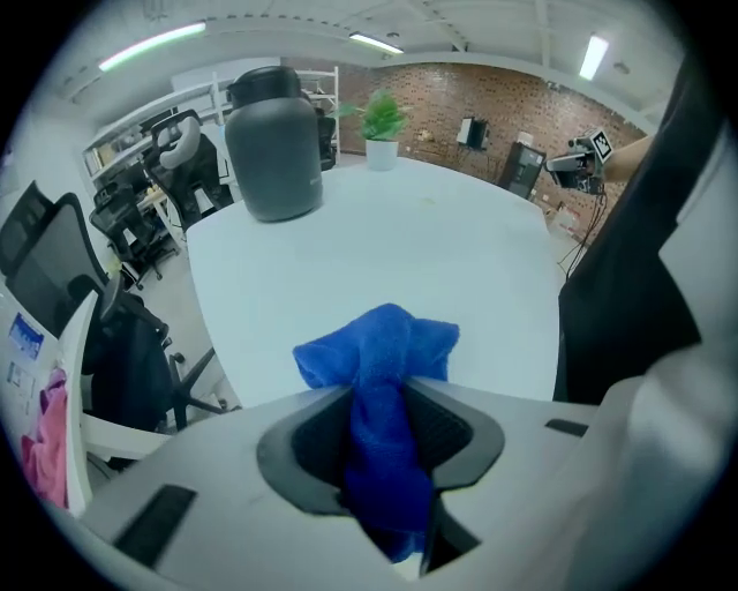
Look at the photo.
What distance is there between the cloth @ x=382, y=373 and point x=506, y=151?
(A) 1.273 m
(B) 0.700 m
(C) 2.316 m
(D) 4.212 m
D
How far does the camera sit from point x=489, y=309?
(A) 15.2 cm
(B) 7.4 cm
A
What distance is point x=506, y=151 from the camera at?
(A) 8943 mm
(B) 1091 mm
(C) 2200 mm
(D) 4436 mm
C
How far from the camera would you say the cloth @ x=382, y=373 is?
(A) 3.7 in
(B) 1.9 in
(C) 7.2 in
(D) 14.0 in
A
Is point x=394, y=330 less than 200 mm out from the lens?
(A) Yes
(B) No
A
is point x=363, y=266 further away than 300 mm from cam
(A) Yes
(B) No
B
